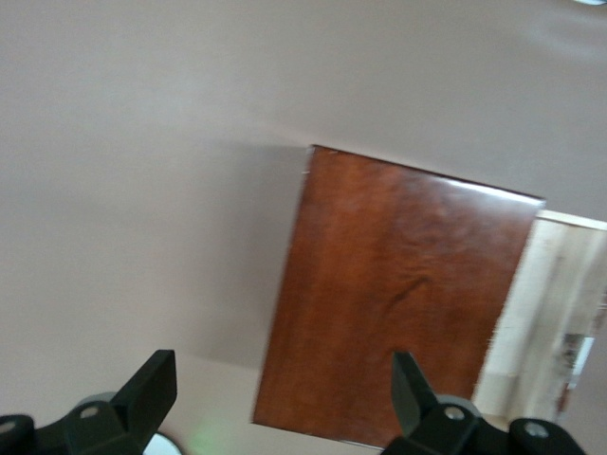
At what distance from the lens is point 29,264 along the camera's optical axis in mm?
642

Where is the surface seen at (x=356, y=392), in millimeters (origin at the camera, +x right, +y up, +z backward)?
(60, -194, -441)

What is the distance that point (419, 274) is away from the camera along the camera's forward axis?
41.0 cm

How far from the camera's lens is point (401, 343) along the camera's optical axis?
16.80 inches

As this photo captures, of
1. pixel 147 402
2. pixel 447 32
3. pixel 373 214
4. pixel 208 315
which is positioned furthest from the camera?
pixel 208 315

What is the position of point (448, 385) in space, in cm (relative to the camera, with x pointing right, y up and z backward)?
(16.9, -18.4, -43.7)

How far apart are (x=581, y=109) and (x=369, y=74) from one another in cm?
34.0

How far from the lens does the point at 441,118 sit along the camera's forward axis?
58.0cm

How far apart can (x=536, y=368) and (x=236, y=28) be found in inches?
26.29

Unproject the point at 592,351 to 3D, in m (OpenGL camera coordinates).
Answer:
(0.517, -0.217, -0.659)

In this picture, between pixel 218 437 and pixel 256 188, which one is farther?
pixel 218 437

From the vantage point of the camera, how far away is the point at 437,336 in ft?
1.392

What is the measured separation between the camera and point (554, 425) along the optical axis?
9.8 cm

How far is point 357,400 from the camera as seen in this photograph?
0.443 m

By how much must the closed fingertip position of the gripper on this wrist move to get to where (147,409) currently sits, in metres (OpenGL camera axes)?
(-0.044, 0.002, 0.040)

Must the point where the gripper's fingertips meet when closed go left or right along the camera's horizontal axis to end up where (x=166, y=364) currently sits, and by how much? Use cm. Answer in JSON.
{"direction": "left", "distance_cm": 4.4}

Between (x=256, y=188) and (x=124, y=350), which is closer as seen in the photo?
(x=256, y=188)

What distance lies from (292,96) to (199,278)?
1.125 feet

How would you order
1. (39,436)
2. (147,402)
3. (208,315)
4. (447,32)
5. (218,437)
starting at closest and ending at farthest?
1. (39,436)
2. (147,402)
3. (447,32)
4. (208,315)
5. (218,437)

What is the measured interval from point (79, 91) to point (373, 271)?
1.782ft

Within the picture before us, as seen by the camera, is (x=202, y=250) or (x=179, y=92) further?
(x=202, y=250)

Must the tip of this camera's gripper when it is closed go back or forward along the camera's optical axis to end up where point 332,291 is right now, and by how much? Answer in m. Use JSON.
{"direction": "forward", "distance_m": 0.252}

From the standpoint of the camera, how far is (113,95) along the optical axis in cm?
58.4

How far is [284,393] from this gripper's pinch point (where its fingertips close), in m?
0.311

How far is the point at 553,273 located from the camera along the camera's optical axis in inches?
24.83

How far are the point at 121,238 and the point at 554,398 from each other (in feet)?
2.266

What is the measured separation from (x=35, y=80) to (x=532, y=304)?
0.910m
